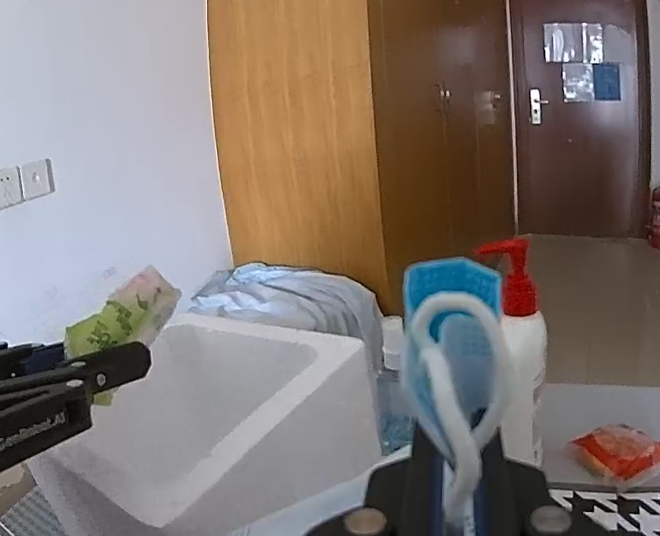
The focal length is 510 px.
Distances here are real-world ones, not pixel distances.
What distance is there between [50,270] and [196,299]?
55.5cm

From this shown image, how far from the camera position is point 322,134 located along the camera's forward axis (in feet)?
4.87

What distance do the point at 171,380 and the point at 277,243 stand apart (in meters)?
1.33

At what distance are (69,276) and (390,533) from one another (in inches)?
52.38

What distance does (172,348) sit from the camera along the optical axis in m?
0.37

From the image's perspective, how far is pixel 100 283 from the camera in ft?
4.25

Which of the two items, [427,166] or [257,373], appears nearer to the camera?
[257,373]

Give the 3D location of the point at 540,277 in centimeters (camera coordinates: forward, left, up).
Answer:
(281.0, -124.0, -5.1)

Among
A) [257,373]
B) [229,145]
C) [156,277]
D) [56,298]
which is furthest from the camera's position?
[229,145]

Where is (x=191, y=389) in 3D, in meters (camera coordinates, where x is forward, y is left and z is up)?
(0.380, 0.111, -0.092)

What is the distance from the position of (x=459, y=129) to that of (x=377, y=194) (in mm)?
962

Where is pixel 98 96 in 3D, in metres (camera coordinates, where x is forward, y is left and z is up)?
(1.233, 0.659, 0.462)

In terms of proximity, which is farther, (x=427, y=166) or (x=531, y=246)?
(x=531, y=246)

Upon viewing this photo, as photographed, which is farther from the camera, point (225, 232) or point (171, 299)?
point (225, 232)

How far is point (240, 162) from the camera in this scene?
1659 mm

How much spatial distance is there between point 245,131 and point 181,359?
1349mm

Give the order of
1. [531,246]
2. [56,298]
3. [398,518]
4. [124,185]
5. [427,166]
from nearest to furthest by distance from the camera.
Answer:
[398,518], [56,298], [124,185], [427,166], [531,246]

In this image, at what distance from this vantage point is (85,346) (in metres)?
0.23

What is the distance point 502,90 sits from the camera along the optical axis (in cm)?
313.3

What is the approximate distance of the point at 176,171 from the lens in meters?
1.52

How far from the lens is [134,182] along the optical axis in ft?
4.53

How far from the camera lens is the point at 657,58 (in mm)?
2829

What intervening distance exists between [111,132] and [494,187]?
231.1 cm
